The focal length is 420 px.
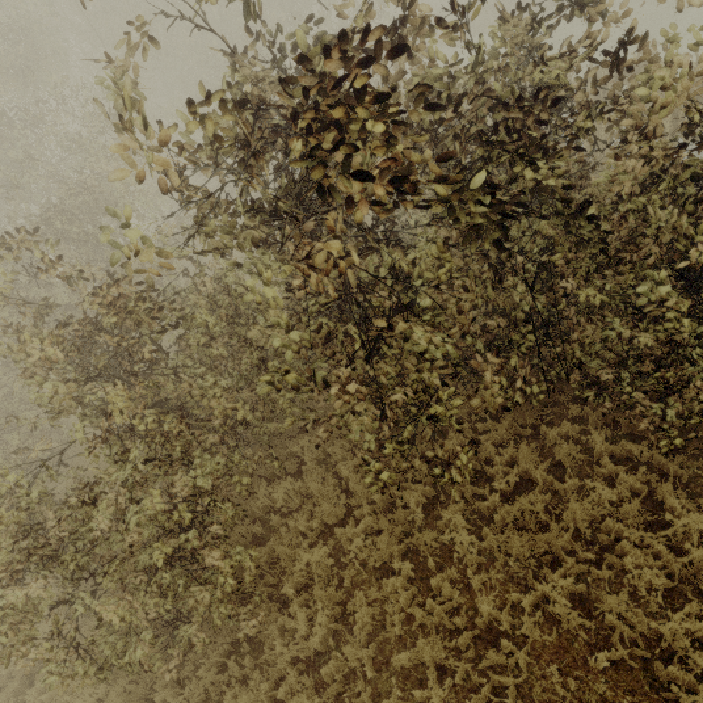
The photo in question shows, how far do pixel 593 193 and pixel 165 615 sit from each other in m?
7.94

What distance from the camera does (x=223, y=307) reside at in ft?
22.5

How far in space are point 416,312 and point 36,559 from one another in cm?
508

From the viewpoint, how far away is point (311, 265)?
328cm

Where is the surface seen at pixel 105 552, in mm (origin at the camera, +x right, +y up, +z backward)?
(-3432, -2831, -5729)

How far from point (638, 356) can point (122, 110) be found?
6672 mm

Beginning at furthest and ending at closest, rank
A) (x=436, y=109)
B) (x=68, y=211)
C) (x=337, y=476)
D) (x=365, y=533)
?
(x=68, y=211) → (x=337, y=476) → (x=365, y=533) → (x=436, y=109)

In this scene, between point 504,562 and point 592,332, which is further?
point 504,562

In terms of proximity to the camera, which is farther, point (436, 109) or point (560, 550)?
point (560, 550)

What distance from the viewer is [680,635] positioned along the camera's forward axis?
454cm

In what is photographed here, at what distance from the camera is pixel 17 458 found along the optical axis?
10083 mm

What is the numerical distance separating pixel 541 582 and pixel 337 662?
9.99 ft

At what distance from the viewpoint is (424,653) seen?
16.4 feet

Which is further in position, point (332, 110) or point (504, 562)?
point (504, 562)

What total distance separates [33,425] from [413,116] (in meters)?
6.75

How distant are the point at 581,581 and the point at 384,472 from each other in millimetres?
3057

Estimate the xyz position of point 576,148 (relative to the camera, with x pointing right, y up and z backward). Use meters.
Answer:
(1.94, 1.73, -3.71)

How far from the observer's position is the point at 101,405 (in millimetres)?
6791

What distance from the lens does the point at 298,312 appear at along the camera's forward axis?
5.62 meters

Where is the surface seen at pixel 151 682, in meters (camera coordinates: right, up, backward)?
(-3.15, -5.24, -6.32)

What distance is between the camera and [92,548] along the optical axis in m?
5.53

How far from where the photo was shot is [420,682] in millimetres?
5308

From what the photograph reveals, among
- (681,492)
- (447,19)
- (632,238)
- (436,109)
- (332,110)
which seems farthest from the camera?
(447,19)
